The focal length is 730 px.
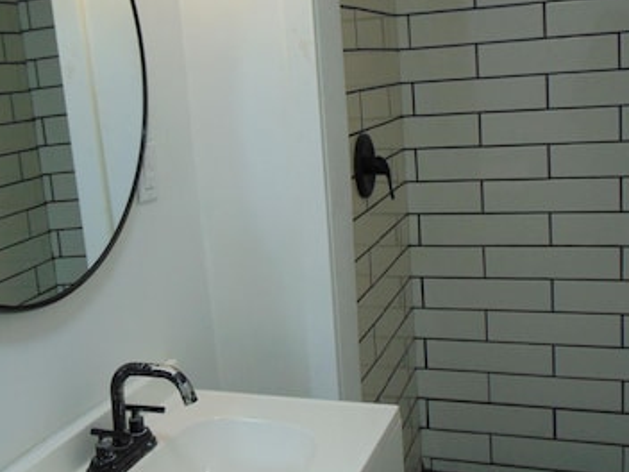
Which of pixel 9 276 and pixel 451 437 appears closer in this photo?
pixel 9 276

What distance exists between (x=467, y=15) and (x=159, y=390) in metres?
1.41

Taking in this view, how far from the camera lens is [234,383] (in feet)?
5.27

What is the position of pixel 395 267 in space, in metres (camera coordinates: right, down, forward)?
(0.24, 0.09, 2.16)

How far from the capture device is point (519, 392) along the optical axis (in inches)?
91.6

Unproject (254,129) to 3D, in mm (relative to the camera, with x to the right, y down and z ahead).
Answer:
(-123, -217, 1468)

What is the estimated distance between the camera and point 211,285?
1576 millimetres

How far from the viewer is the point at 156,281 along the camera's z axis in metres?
1.40

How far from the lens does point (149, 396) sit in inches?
52.3

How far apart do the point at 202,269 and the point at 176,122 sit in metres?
0.32

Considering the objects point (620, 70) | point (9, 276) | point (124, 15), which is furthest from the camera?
point (620, 70)

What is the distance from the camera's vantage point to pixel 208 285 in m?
1.57

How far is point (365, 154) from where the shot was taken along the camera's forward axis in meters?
1.82

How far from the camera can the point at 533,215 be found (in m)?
2.19

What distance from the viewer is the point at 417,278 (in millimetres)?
2327

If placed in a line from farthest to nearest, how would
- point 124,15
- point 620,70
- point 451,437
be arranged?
point 451,437
point 620,70
point 124,15

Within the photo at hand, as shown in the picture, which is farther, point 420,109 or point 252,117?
point 420,109

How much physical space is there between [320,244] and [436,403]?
115 cm

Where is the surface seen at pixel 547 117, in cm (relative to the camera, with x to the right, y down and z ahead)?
(67, -34, 211)

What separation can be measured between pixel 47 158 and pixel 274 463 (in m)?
0.63

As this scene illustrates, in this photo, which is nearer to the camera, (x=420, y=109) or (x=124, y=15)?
(x=124, y=15)

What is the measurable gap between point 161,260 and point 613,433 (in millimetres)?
1575

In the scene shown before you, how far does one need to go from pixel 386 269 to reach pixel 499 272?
413 mm
